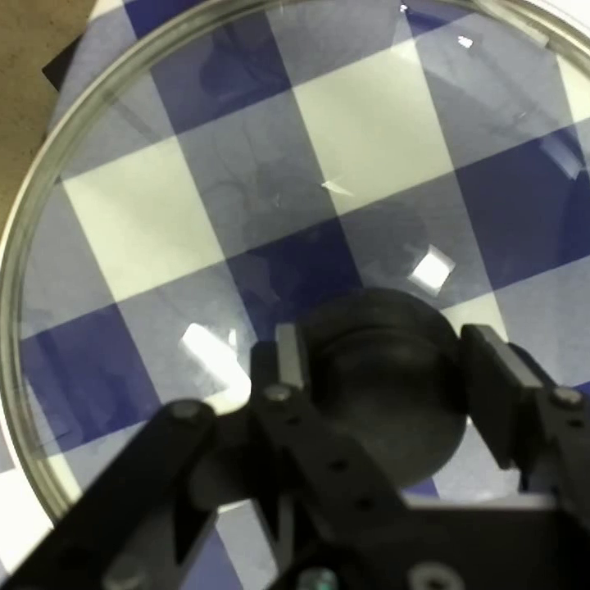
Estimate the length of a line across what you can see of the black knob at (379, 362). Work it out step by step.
Real size ≈ 5.5 cm
Endpoints: (322, 305), (460, 443)
Apparent size = √((460 - 322)² + (443 - 305)²) = 195 px
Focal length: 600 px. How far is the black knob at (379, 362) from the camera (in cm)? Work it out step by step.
Depth = focal length × real size / apparent size = 600 × 5.5 / 195 = 16.9 cm
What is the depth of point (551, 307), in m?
0.209
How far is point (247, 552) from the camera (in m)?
0.233
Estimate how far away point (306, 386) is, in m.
0.134
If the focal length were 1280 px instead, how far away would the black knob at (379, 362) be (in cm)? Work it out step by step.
Depth = focal length × real size / apparent size = 1280 × 5.5 / 195 = 36.1 cm
